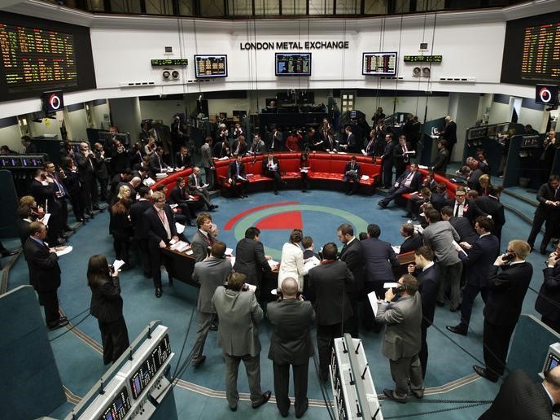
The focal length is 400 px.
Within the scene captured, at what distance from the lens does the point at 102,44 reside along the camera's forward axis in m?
13.5

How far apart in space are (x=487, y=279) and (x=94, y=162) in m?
9.89

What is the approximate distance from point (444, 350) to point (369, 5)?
15.1 metres

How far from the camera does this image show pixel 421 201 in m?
9.64

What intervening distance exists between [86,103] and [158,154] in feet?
25.5

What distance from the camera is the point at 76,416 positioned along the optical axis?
2.50 meters

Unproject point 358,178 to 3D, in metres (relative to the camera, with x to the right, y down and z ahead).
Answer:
(2.37, -0.95, 12.10)

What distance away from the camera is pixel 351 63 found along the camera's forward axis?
646 inches

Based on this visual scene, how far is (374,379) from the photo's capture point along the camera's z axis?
4.97 meters

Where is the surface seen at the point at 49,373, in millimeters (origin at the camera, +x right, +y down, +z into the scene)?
(-2555, 1808, 4514)

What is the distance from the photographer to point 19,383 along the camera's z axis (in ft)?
13.9

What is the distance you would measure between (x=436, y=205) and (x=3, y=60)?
10011mm

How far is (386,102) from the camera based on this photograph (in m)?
20.1

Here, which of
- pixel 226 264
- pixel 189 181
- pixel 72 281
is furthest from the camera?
pixel 189 181

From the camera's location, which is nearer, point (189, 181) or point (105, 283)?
point (105, 283)

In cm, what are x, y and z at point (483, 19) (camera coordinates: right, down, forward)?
(662, -622, 1298)

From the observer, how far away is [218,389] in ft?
16.1

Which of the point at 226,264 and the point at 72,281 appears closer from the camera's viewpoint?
the point at 226,264

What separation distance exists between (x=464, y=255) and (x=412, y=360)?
81.0 inches

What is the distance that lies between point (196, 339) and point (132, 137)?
1278 cm

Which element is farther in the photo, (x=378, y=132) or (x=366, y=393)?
(x=378, y=132)

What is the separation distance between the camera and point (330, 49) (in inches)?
641

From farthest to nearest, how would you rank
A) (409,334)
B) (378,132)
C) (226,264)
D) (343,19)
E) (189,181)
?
(343,19) > (378,132) > (189,181) > (226,264) > (409,334)
